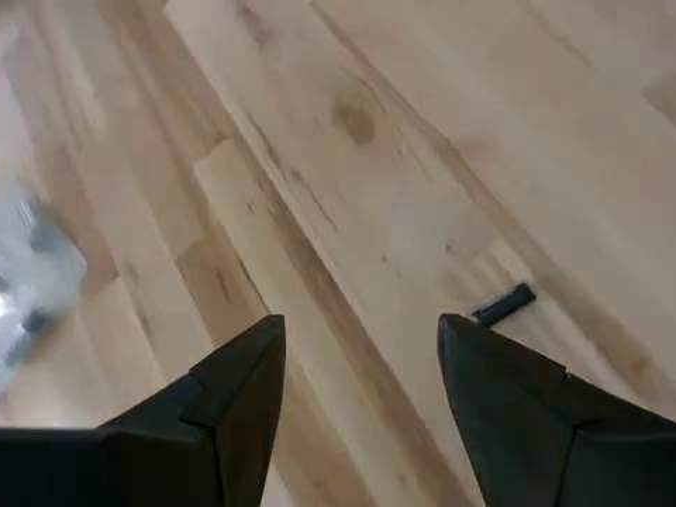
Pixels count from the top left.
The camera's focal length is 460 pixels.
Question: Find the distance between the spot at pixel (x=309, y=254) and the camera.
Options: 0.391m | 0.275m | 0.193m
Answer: 0.275m

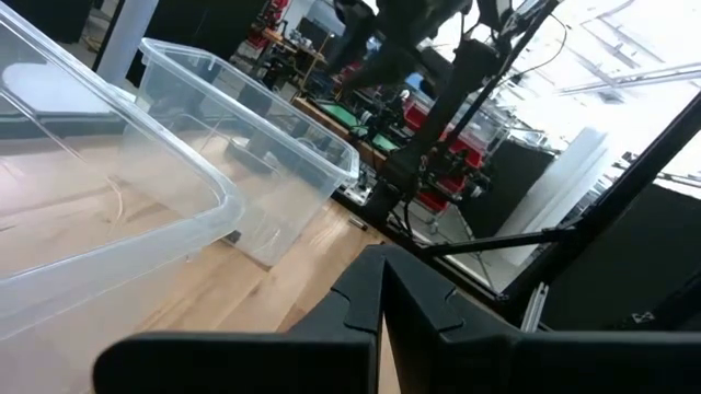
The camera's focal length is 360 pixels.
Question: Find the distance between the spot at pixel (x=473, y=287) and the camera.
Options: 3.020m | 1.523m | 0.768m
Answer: 0.768m

